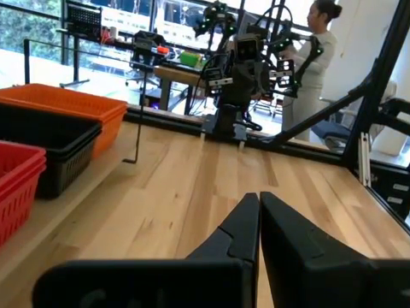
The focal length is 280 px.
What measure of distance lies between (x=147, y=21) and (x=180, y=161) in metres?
3.997

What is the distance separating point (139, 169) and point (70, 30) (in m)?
4.323

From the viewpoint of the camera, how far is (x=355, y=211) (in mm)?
516

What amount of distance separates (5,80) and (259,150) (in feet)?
12.597

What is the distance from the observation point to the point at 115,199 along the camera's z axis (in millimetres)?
419

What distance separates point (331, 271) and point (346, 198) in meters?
0.590

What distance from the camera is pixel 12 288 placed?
264 millimetres

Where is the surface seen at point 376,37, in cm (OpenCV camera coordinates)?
(215.1, -146.9, 326.8)

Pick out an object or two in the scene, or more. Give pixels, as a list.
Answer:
- person (328, 50)

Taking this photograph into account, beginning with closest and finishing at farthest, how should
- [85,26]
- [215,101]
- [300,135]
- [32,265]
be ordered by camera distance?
[32,265], [215,101], [300,135], [85,26]

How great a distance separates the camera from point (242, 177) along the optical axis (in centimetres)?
56.7

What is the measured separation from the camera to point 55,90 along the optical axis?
0.476 meters

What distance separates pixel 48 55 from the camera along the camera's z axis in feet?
14.278

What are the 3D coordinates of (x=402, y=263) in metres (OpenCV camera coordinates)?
(0.025, 0.014, 0.033)

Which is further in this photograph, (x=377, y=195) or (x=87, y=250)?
(x=377, y=195)

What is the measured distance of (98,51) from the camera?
412.6 cm

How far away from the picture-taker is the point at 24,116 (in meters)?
0.372

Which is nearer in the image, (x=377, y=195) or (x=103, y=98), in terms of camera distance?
(x=103, y=98)
